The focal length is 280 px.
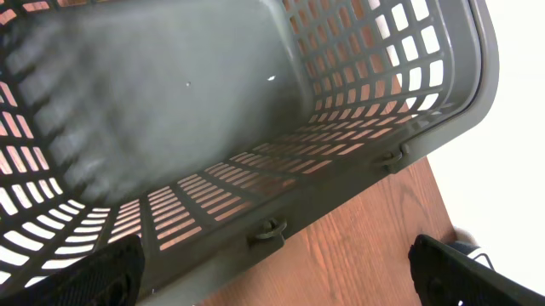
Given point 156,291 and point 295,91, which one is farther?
point 295,91

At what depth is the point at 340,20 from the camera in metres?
0.36

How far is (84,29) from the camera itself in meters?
0.35

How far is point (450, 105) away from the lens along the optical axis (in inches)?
9.05

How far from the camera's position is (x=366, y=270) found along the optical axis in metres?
0.53

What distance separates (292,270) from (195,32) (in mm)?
407

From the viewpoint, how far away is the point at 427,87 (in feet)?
0.91

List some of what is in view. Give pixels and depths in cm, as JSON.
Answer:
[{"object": "basket", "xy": [358, 93], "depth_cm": 37.7}]

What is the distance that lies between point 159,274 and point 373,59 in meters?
0.33

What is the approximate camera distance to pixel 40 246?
205 millimetres

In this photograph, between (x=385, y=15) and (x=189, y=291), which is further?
(x=385, y=15)

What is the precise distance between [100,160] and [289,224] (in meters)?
0.30

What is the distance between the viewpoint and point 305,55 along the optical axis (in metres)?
0.45

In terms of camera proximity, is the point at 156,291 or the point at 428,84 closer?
the point at 156,291

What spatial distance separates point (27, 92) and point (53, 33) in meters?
0.08

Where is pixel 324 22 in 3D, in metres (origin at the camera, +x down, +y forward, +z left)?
(-0.184, 0.385, -0.070)

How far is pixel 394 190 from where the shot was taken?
57.0cm

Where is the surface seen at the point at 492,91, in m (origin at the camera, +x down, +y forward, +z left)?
(-0.050, 0.219, -0.174)
